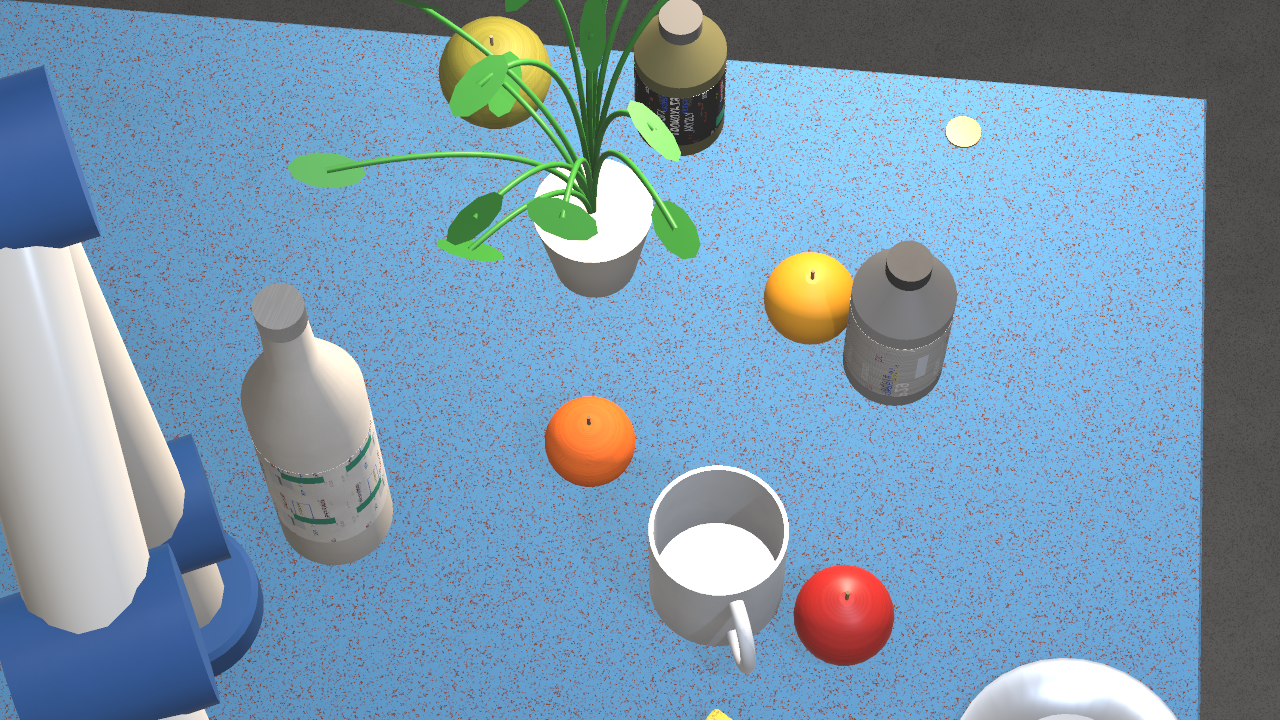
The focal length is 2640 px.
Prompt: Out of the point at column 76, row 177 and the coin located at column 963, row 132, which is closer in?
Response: That would be the point at column 76, row 177.

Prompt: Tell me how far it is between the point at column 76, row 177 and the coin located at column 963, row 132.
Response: Approximately 0.91 m.

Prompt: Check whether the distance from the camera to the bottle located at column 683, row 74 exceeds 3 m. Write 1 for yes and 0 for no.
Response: 0

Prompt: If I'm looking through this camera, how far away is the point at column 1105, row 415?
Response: 1.81 m.

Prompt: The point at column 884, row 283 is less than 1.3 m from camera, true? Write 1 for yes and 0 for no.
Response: 0

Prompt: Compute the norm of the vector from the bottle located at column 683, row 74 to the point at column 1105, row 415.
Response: It's about 0.37 m.

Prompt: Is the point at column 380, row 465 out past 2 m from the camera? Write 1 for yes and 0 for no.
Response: 0

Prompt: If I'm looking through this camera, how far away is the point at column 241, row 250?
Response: 1.87 m or so.

